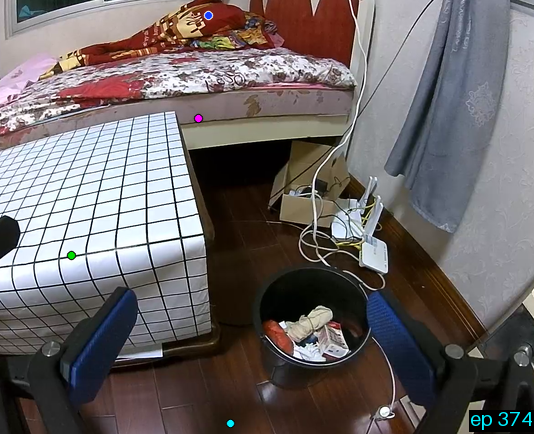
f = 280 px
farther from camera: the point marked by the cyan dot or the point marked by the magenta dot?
point marked by the magenta dot
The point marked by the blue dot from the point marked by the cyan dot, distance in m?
1.839
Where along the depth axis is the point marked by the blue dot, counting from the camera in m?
1.295
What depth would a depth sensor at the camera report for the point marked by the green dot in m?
0.313
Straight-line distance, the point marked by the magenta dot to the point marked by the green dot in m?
0.655
